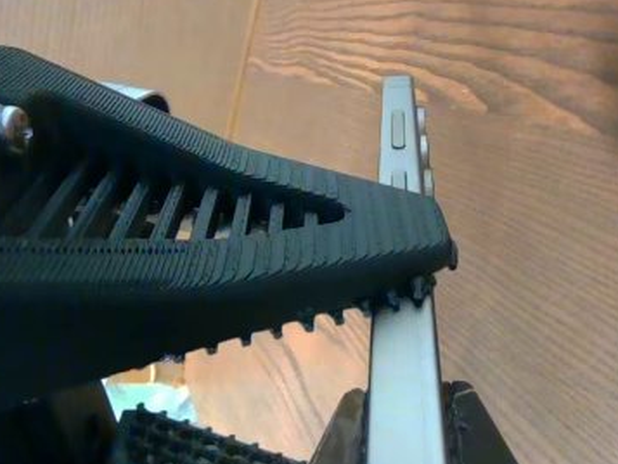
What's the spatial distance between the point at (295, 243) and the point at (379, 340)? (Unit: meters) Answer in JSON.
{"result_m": 0.022}
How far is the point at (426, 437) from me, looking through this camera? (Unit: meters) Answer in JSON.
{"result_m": 0.067}
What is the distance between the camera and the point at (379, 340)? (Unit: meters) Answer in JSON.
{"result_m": 0.081}
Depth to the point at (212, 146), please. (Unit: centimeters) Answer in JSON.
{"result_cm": 8.8}
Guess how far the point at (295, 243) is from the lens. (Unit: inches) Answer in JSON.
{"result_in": 2.8}
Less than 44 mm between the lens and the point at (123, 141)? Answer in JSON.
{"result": false}
